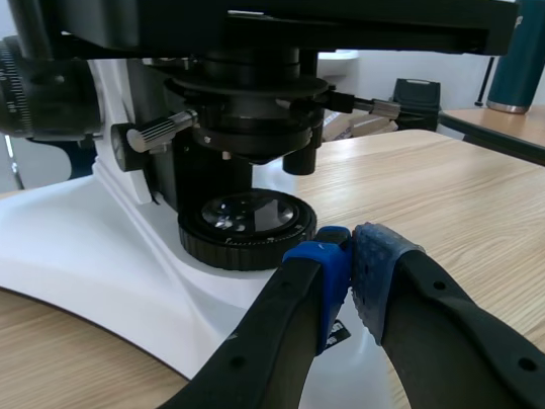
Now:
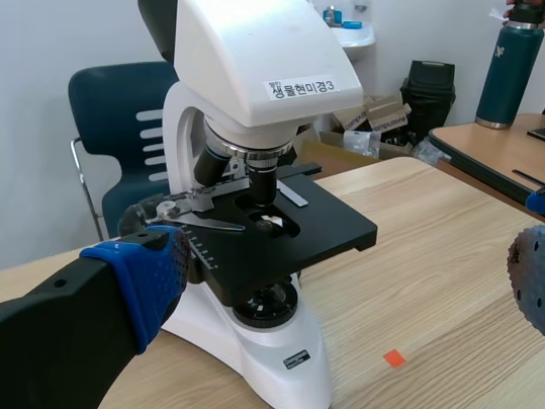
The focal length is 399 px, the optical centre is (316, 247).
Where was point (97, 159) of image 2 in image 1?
[38, 150]
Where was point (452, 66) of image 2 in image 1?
[437, 84]
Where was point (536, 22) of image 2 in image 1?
out of view
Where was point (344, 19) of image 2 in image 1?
hidden
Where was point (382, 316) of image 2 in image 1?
hidden
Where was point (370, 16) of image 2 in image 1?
hidden
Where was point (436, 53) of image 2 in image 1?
[420, 73]
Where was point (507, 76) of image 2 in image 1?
[524, 50]
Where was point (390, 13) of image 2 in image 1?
hidden
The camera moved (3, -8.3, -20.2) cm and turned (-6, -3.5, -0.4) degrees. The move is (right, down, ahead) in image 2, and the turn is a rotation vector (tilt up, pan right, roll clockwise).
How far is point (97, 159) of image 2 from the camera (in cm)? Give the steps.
Match in image 1: (38, 150)
Lens distortion: small
Corrected for the turn = (38, 150) rotated by (6, 3.5, 0.4) degrees = (66, 107)
Disparity in y = 107 − 159 = -52 px
Pixels from centre = 107 − 247 = -140 px
Depth = (focal length × move down − pixels from centre × move ahead) / disparity = (399 × (-8.3) − (-140) × (-20.2)) / (-52) = (-3311.7 − 2828) / (-52) = -6139.7 / (-52) = 118.1 cm
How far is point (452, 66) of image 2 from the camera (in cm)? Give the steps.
Match in image 1: (437, 84)
Lens distortion: small
Corrected for the turn = (437, 84) rotated by (6, 3.5, 0.4) degrees = (473, 30)
Disparity in y = 30 − 66 = -36 px
Pixels from centre = 30 − 247 = -217 px
Depth = (focal length × move down − pixels from centre × move ahead) / disparity = (399 × (-8.3) − (-217) × (-20.2)) / (-36) = (-3311.7 − 4383.4) / (-36) = -7695.1 / (-36) = 213.8 cm
